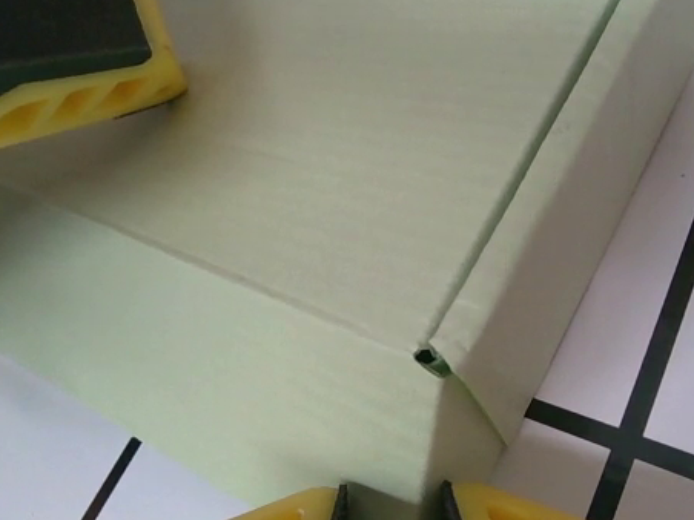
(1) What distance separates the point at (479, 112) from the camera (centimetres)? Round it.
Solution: Roughly 10 centimetres.
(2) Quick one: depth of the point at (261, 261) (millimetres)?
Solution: Roughly 99 millimetres.
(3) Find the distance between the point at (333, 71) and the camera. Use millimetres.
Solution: Roughly 117 millimetres.
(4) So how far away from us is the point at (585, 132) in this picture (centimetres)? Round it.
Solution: Roughly 9 centimetres.
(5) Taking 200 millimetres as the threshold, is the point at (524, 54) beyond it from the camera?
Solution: No.
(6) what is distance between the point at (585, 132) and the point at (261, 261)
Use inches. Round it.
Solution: Roughly 2 inches.
